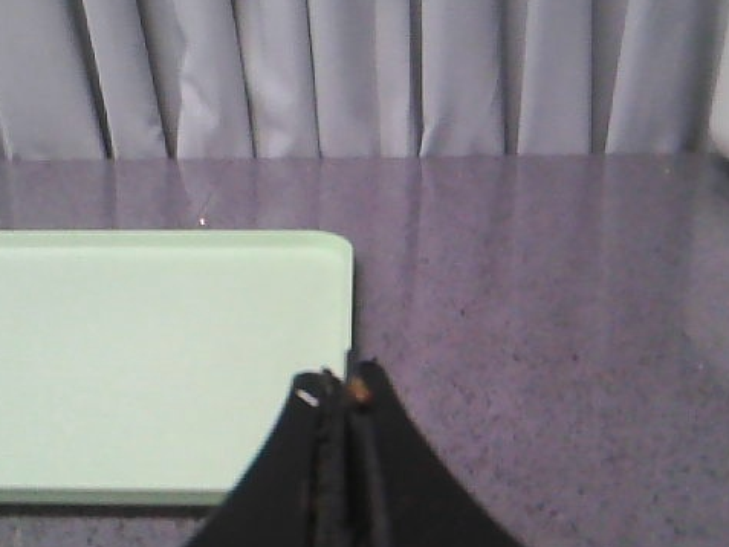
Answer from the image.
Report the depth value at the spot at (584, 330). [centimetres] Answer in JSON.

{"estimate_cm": 41.4}

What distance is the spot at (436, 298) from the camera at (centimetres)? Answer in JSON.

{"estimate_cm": 45.0}

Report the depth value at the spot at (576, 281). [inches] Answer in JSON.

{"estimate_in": 18.5}

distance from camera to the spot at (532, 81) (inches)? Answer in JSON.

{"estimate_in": 28.4}

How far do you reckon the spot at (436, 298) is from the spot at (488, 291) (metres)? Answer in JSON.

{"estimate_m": 0.033}

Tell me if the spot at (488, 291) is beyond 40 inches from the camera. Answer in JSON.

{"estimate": false}

